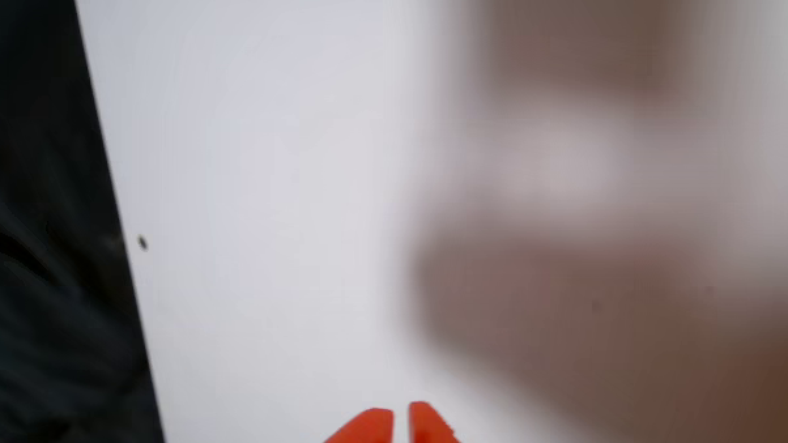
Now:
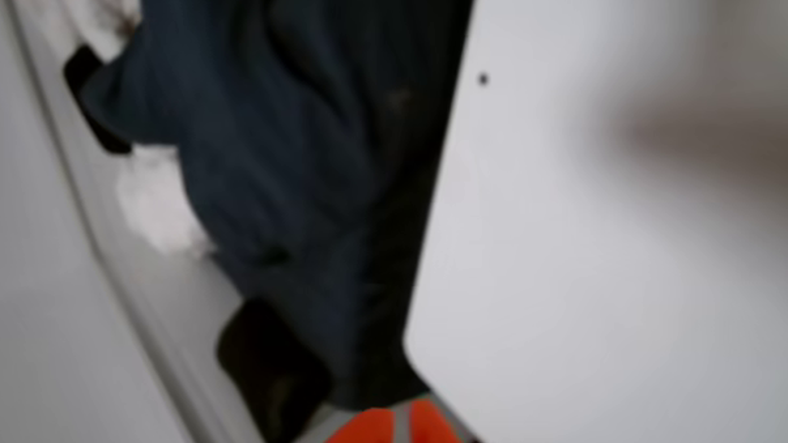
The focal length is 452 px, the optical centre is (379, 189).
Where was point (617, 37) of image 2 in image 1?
[233, 196]
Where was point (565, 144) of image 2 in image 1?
[234, 316]
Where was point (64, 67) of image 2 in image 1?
out of view
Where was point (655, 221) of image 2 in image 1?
[335, 410]
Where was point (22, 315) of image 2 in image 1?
out of view
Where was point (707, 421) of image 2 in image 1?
out of view
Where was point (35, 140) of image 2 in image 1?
out of view
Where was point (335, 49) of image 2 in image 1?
[6, 200]
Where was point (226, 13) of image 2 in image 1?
out of view
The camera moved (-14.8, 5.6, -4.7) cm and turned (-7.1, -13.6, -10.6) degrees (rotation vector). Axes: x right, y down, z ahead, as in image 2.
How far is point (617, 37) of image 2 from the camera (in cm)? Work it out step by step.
Same point in image 1: (233, 196)
Lens distortion: small
With the camera's turn undone = (233, 196) rotated by (7.1, 13.6, 10.6) degrees = (350, 124)
Disparity in x = 350 - 617 = -267 px
Pixels from centre = 350 - 379 = -29 px
Depth = (focal length × move right - pixels from centre × move ahead) / disparity = (452 × (-14.8) - (-29) × (-4.7)) / (-267) = (-6689.6 - 136.3) / (-267) = -6825.9 / (-267) = 25.6 cm
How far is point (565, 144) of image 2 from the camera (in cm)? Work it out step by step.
Same point in image 1: (234, 316)
Lens distortion: small
With the camera's turn undone = (234, 316) rotated by (7.1, 13.6, 10.6) degrees = (333, 236)
Disparity in x = 333 - 565 = -232 px
Pixels from centre = 333 - 379 = -46 px
Depth = (focal length × move right - pixels from centre × move ahead) / disparity = (452 × (-14.8) - (-46) × (-4.7)) / (-232) = (-6689.6 - 216.2) / (-232) = -6905.8 / (-232) = 29.8 cm
